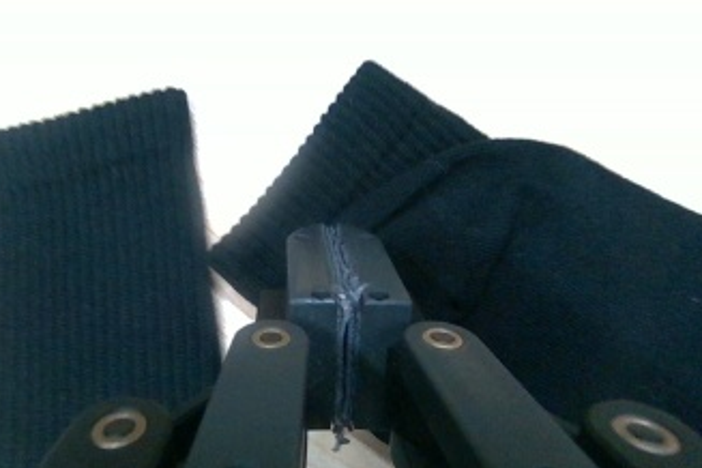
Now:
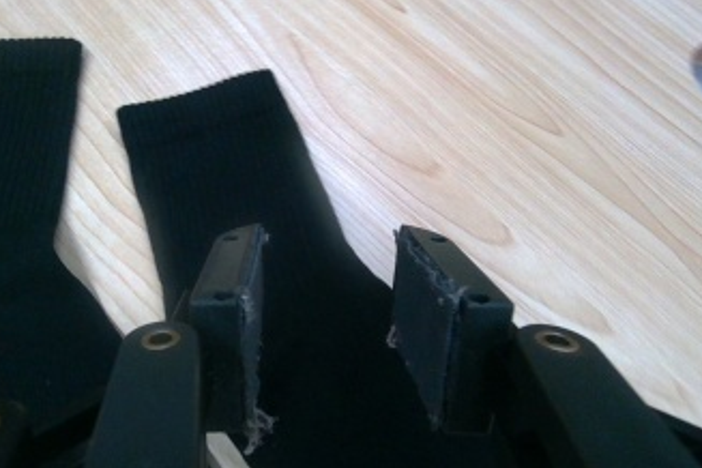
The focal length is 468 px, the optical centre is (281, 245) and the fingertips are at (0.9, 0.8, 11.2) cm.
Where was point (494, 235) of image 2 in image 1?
out of view
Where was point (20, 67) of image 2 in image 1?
[105, 155]
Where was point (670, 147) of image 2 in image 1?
out of view
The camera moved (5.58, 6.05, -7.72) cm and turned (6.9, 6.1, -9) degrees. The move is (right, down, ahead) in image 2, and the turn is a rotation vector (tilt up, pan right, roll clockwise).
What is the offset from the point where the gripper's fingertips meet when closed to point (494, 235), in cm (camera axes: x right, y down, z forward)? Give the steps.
In image 1: out of view, so can't triangulate
Depth: about 19.5 cm
Right of the camera: about 9.0 cm
Down from the camera: about -0.5 cm
From the fingertips = (right, down, depth) - fingertips = (9.0, -0.5, 19.5) - (0.9, 0.8, 11.2) = (8.1, -1.3, 8.3) cm
If I closed now, would that point be between the fingertips? no
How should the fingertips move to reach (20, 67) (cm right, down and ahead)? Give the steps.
In image 1: (105, 155)
Lens distortion: small
Without the rotation = (105, 155) rotated by (-6.9, -6.1, 9) degrees = (62, 179)
Disparity in y = 179 - 67 = 112 px
Pixels from centre = 179 - 245 = -66 px
Depth = (focal length * move down - pixels from centre * move ahead) / disparity = (468 * 6.05 - (-66) * (-7.72)) / 112 = (2831.4 - 509.52) / 112 = 2321.88 / 112 = 20.7 cm
Right of the camera: about -11.7 cm
Down from the camera: about -8.0 cm
From the fingertips = (right, down, depth) - fingertips = (-11.7, -8.0, 20.7) - (0.9, 0.8, 11.2) = (-12.6, -8.8, 9.5) cm
If I closed now, would that point be between the fingertips? no
